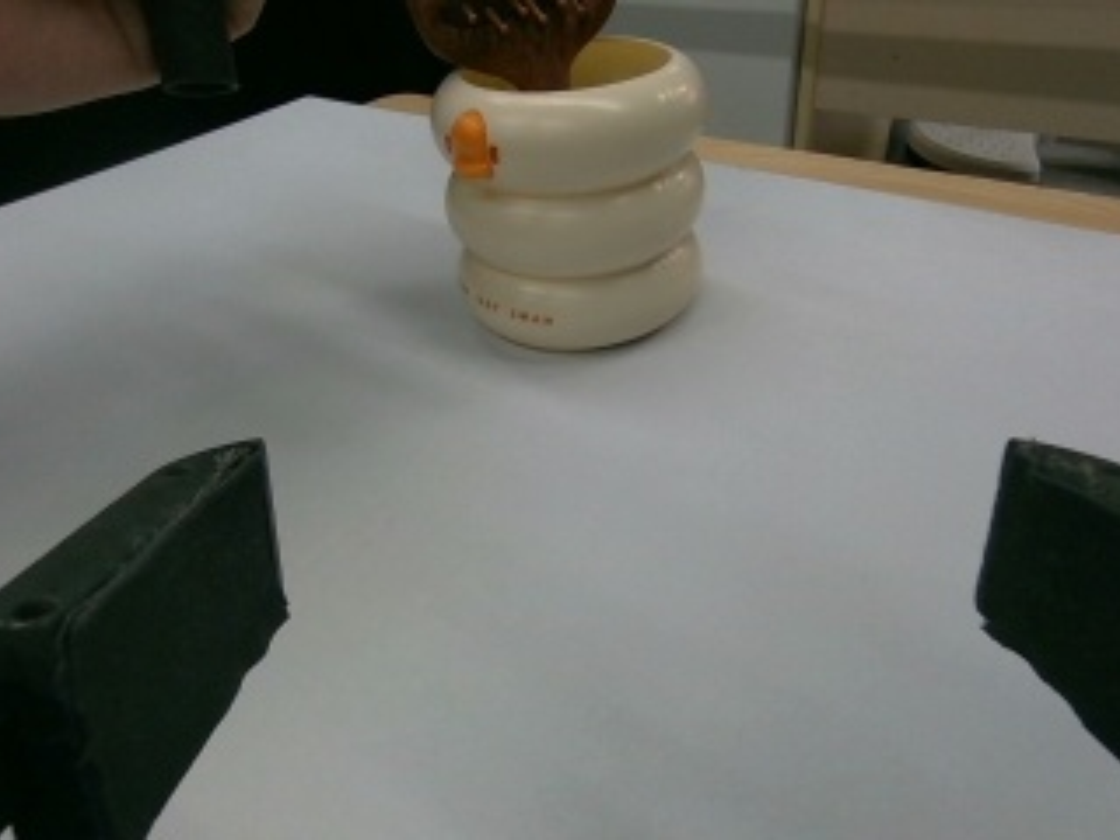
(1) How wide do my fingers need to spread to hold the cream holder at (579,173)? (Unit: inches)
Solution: The cream holder at (579,173) has a width of 3.8 in.
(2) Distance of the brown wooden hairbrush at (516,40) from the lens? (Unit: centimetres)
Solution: Along the camera's viewing axis, the brown wooden hairbrush at (516,40) is 27.1 cm out.
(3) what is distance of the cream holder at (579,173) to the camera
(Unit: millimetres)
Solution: The cream holder at (579,173) appears at a camera distance of 258 mm.
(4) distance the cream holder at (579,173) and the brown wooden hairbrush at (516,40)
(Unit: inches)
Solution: The straight-line distance between the cream holder at (579,173) and the brown wooden hairbrush at (516,40) is 2.3 in.
